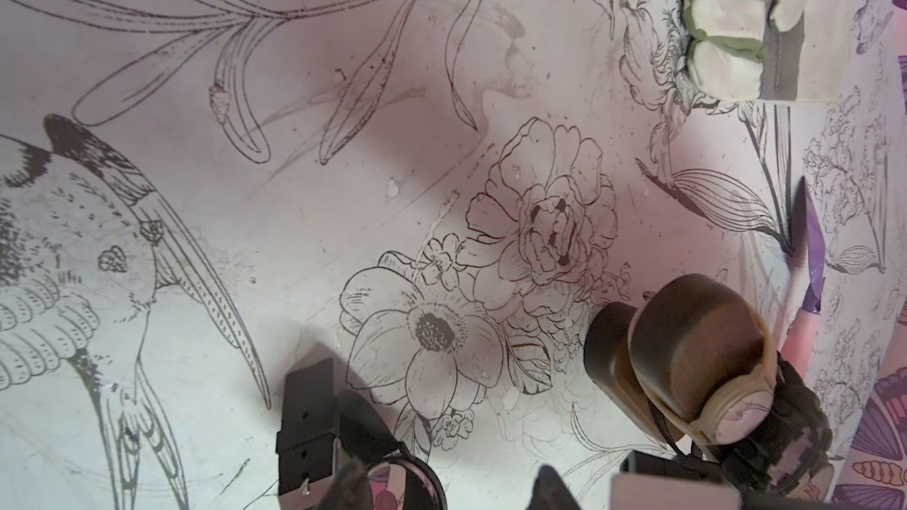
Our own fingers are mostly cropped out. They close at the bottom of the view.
Input: Which way, and how far, should the hand shift sideways to be centered on the watch @ <310, 426> (inches)? Positive means right.
Output: -1.9
